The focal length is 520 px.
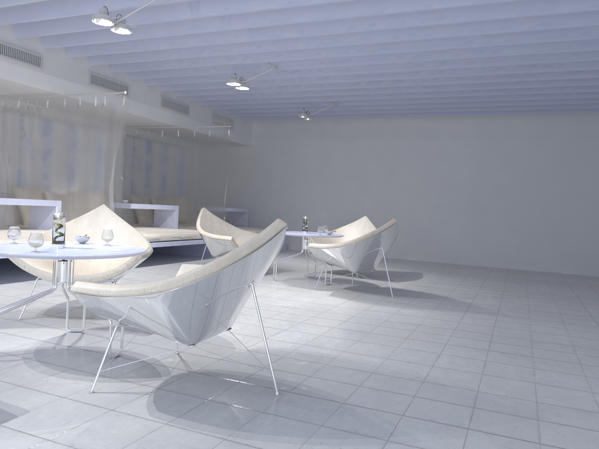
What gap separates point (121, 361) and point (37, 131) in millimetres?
4602

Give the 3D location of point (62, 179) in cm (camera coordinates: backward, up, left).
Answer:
(-602, 53, 275)

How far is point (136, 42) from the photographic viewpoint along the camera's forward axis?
18.8 ft

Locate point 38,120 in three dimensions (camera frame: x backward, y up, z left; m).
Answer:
(-6.16, 1.24, 3.10)

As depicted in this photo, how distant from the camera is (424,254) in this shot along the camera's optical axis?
29.9ft

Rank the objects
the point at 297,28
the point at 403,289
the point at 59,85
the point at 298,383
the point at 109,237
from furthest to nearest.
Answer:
the point at 59,85, the point at 403,289, the point at 297,28, the point at 109,237, the point at 298,383

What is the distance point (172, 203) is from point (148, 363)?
5755mm

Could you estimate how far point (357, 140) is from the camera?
957 centimetres

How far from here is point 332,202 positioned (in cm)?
978

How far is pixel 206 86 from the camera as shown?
24.4 feet

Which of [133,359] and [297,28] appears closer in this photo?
[133,359]

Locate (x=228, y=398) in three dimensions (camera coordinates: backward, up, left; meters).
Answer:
(-2.16, -0.73, 0.30)

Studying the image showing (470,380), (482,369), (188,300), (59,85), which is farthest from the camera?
(59,85)

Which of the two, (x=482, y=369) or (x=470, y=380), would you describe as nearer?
(x=470, y=380)

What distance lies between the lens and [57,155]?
6.00m

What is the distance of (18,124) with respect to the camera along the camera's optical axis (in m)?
6.29

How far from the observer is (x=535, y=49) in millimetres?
5118

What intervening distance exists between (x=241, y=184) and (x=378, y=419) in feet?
28.8

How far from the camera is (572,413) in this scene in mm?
2204

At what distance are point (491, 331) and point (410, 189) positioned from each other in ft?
18.6

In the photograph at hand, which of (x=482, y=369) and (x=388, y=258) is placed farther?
(x=388, y=258)

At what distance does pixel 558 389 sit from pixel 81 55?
5904 millimetres

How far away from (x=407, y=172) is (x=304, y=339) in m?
6.51
